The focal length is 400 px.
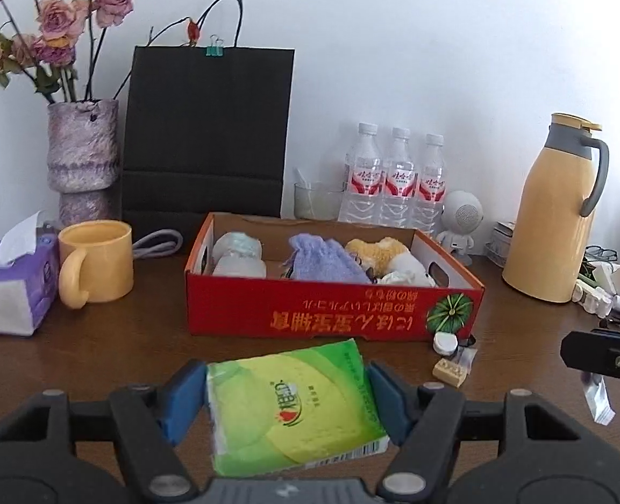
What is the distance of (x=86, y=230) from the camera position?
1.569 ft

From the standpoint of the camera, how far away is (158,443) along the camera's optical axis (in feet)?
0.23

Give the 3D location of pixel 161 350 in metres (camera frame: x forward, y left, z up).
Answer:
(0.371, 0.147, -0.097)

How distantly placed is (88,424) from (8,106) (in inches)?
32.12

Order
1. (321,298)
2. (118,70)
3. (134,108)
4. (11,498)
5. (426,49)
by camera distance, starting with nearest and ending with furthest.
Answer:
(11,498) → (321,298) → (134,108) → (118,70) → (426,49)

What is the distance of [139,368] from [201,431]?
104 mm

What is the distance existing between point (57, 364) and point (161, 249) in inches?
11.50

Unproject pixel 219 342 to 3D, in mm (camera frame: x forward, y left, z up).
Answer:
(399, 93, -93)

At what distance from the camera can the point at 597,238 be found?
841mm

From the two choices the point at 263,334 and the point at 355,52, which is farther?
the point at 355,52

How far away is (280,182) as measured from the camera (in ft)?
1.98

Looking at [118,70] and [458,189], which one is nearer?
[118,70]

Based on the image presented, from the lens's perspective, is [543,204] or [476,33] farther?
[476,33]

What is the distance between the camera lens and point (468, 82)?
2.268 ft

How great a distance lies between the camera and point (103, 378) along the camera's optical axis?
31.4 centimetres

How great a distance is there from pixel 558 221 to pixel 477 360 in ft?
1.03

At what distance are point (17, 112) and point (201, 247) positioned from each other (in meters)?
0.54

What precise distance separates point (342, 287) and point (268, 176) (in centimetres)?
26.3

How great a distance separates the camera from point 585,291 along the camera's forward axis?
1.967 feet

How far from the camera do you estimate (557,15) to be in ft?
2.13

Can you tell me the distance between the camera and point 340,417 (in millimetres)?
131

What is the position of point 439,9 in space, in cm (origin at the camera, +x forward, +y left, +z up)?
(63.8, -25.1, 46.1)

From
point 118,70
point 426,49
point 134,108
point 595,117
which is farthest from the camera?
point 595,117
